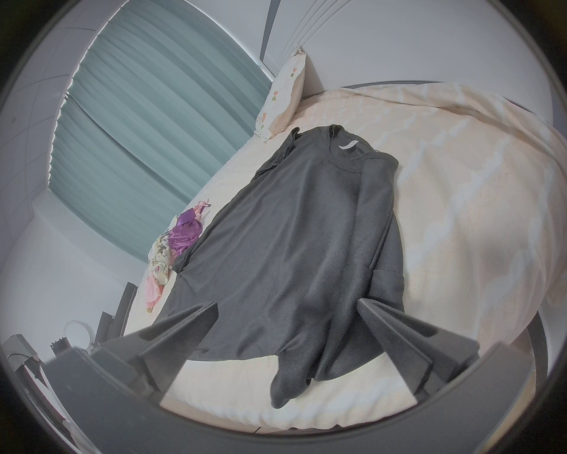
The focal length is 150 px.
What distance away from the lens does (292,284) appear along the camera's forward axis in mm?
153

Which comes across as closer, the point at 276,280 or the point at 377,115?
the point at 276,280

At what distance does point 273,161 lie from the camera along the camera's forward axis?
14.34 inches

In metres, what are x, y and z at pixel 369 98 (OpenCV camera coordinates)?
(0.232, -0.342, 0.299)

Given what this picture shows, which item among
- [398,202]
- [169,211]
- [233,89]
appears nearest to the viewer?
[398,202]

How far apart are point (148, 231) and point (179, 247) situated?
2078 mm

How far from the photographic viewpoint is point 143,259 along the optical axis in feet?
6.882

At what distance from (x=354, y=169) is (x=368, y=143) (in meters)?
0.071

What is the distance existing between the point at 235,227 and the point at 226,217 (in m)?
0.073

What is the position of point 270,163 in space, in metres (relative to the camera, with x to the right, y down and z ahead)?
(-0.030, -0.159, 0.367)

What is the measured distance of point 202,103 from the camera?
3.608 feet

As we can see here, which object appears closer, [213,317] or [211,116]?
[213,317]

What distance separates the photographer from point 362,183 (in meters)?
0.156

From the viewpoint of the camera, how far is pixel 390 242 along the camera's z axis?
0.110 m

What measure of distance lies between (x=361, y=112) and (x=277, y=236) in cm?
35.2

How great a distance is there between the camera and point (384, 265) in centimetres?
10.3

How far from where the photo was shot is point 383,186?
0.138m

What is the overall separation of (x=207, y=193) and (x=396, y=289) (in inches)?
39.41

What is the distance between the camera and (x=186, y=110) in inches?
43.16

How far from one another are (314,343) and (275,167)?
357mm

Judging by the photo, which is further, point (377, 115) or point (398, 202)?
point (377, 115)

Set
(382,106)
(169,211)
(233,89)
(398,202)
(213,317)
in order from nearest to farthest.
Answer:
(213,317) < (398,202) < (382,106) < (233,89) < (169,211)

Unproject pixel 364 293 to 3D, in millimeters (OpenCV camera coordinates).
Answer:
(61, 49, 100)
